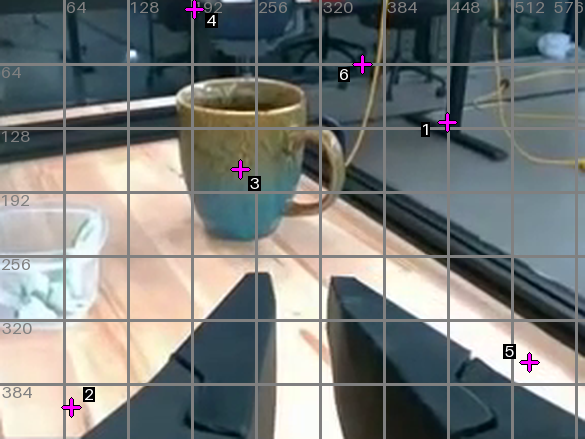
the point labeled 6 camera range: 389 cm
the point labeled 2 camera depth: 36 cm
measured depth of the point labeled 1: 353 cm
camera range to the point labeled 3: 49 cm
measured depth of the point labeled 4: 251 cm
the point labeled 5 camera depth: 41 cm
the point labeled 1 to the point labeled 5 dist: 325 cm
